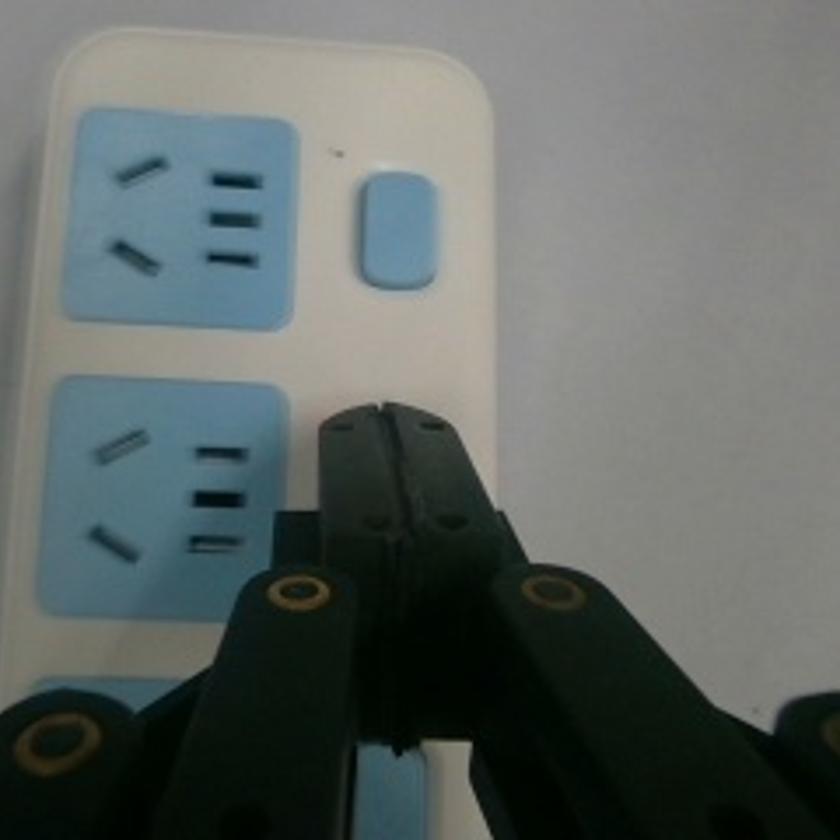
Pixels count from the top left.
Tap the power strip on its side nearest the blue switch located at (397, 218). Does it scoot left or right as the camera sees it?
Left.

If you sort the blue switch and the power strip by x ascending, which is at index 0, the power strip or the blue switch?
The power strip.

